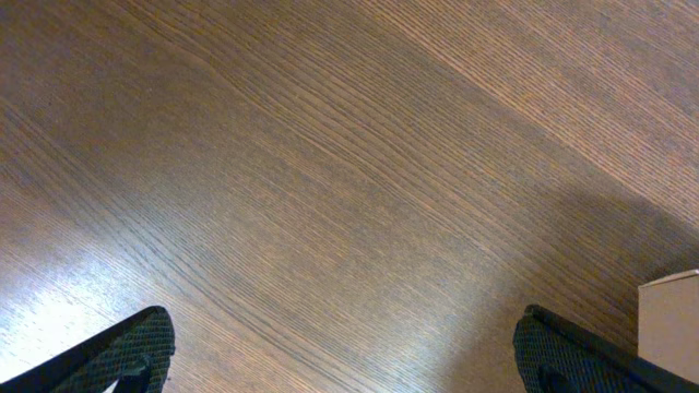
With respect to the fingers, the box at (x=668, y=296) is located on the right.
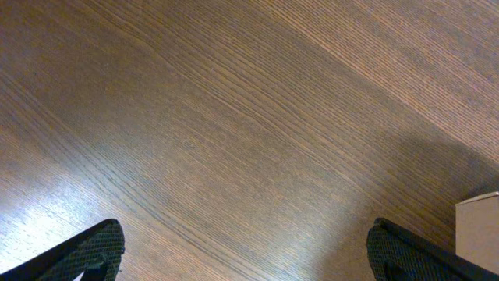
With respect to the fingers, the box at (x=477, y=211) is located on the right.
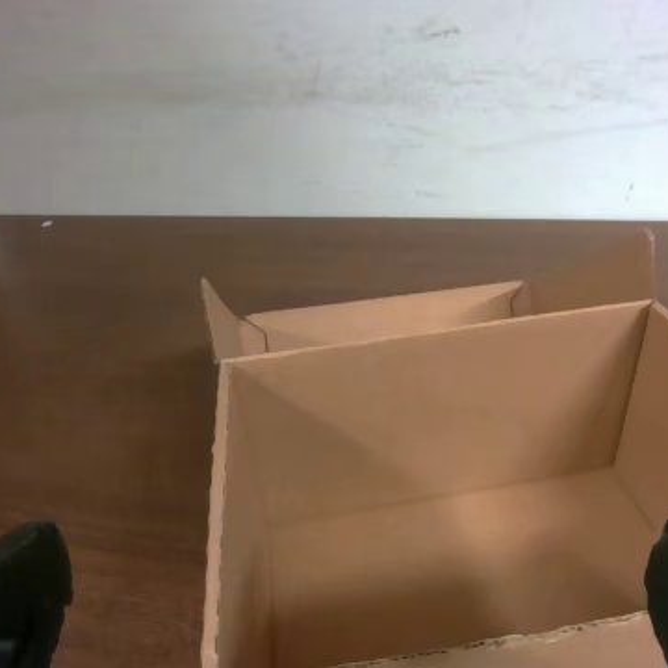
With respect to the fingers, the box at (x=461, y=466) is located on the right.
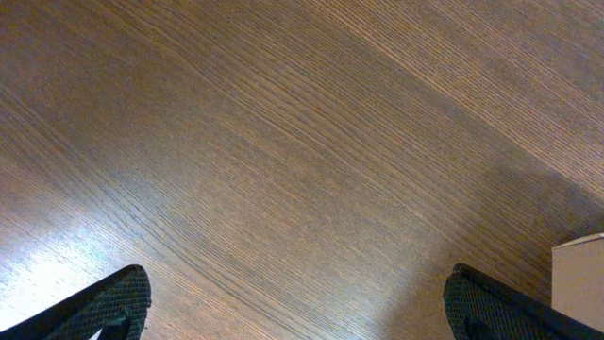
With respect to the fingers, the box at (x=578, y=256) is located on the right.
